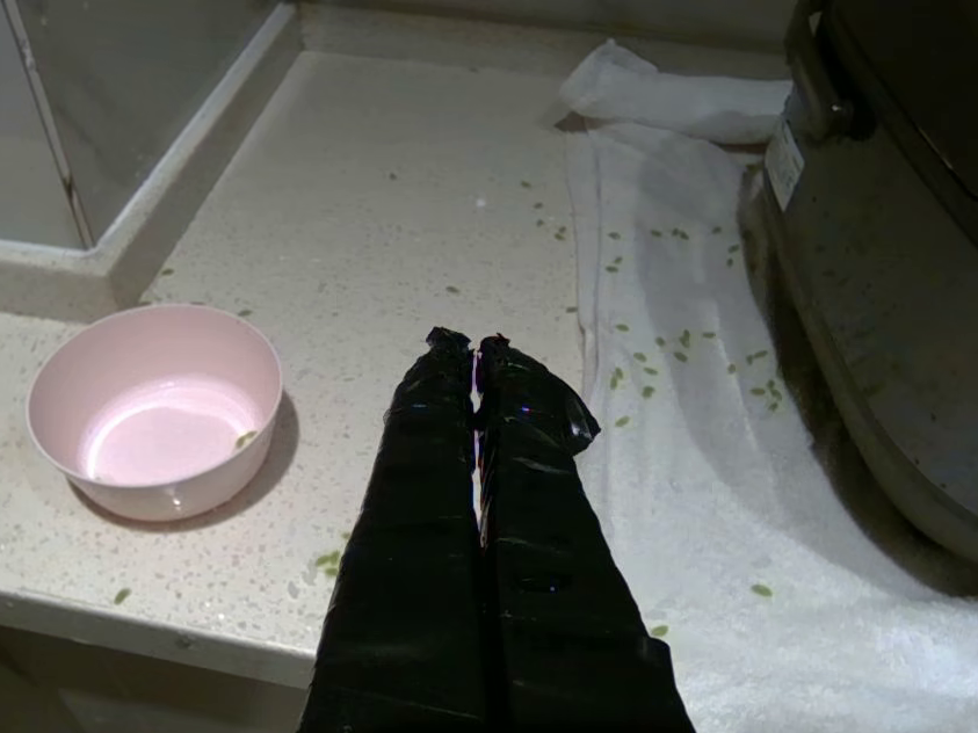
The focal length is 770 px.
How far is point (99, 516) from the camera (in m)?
0.379
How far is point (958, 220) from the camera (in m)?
0.288
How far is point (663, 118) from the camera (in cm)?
61.2
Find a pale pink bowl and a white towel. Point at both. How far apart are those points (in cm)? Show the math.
Pale pink bowl: pixel (157, 390), depth: about 41.6 cm
White towel: pixel (910, 688), depth: about 32.8 cm
Gap across the image: about 37.7 cm
Depth gap = 41.6 - 32.8 = 8.8 cm
Total distance = sqrt(gap across the image^2 + depth gap^2) = sqrt(37.7^2 + 8.8^2) = 38.7 cm
